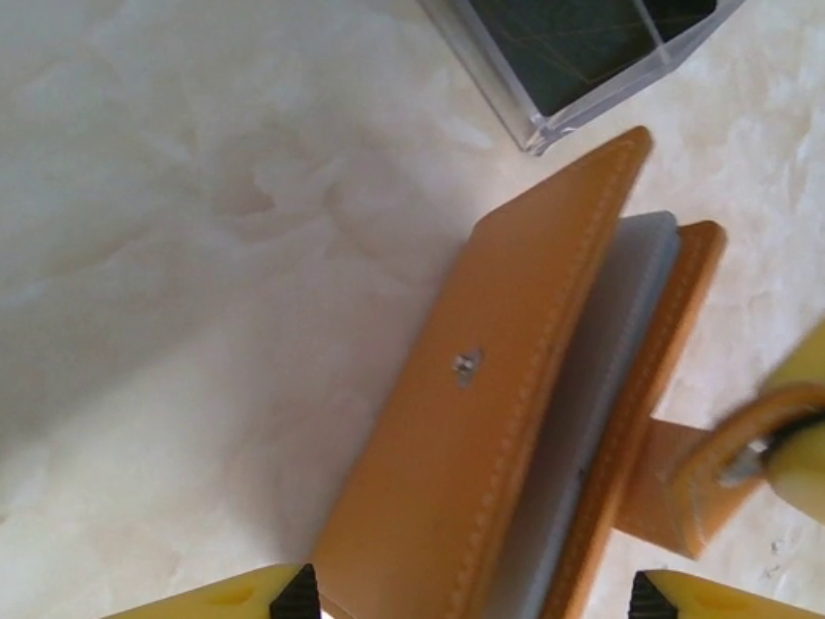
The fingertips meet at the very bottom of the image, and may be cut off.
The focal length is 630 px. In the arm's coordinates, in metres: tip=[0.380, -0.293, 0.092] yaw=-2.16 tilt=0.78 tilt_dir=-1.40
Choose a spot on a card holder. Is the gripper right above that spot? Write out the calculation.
Card holder: at (408, 551)
Spot straight below the gripper: (453, 588)
Offset right in the image ≈ 0.001 m
Offset up in the image ≈ 0.003 m
Image right, in the arm's axes = (cos(yaw), sin(yaw)) = (cos(-2.16), sin(-2.16)) = (-0.556, -0.831)
Image up, in the arm's axes = (-sin(yaw), cos(yaw)) = (0.831, -0.556)
Move = offset right × image right + offset up × image up = 0.001 × (-0.556, -0.831) + 0.003 × (0.831, -0.556) = (0.002, -0.002) m
Goal = tip + move = (0.380, -0.293) + (0.002, -0.002) = (0.382, -0.295) m
Distance to move = √(0.002² + (-0.002)²) = 0.003 m
Lined up (within 0.02 m)? 0.003 < 0.02, so yes
